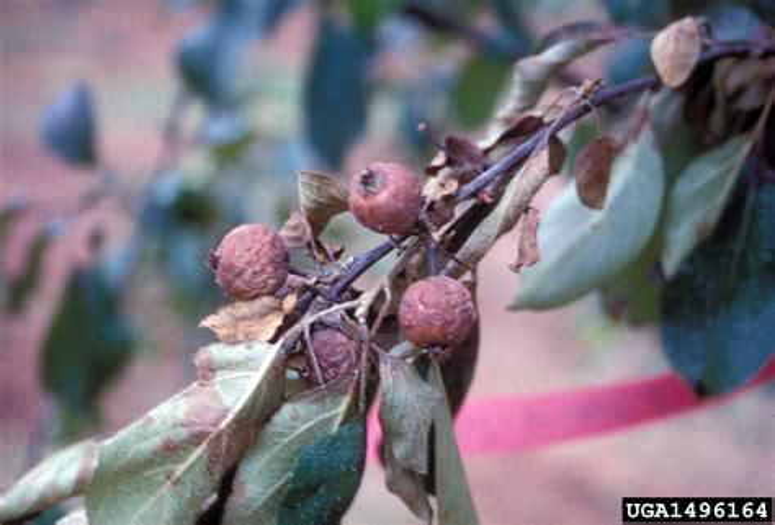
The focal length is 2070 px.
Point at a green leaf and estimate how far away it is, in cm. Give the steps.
Location: (187, 439)
Endpoints: (92, 524), (278, 350)
Apparent size = sqrt((278 - 92)^2 + (524 - 350)^2) = 255 px
True size ≈ 5.9 cm
Depth = focal length * true size / apparent size = 2070 * 5.9 / 255 = 47.9 cm
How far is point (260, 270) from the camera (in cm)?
48.6
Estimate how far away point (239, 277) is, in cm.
48.9
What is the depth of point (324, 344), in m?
0.484
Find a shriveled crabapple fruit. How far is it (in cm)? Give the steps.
Location: (250, 262)
Endpoints: (216, 282), (283, 242)
Apparent size = sqrt((283 - 216)^2 + (282 - 242)^2) = 78 px
True size ≈ 1.8 cm
Depth = focal length * true size / apparent size = 2070 * 1.8 / 78 = 47.8 cm
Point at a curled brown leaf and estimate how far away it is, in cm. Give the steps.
Location: (246, 321)
Endpoints: (200, 326), (282, 313)
Apparent size = sqrt((282 - 200)^2 + (326 - 313)^2) = 83 px
True size ≈ 2.0 cm
Depth = focal length * true size / apparent size = 2070 * 2.0 / 83 = 49.9 cm
